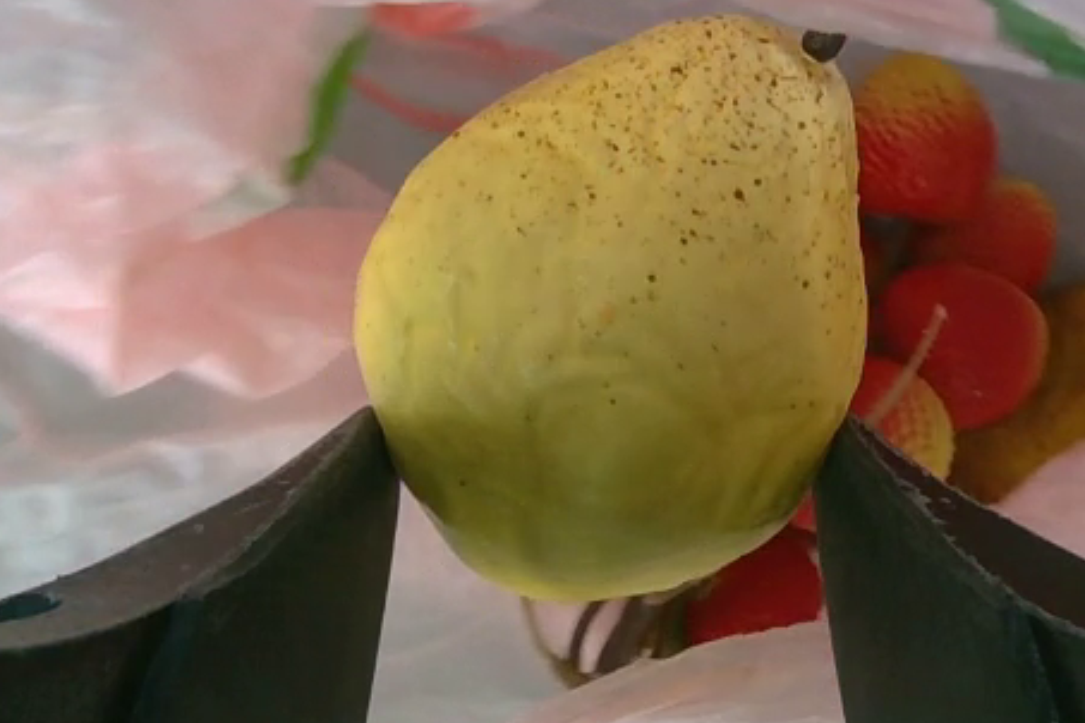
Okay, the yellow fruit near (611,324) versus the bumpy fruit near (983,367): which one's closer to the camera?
yellow fruit
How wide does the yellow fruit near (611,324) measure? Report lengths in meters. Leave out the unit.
0.070
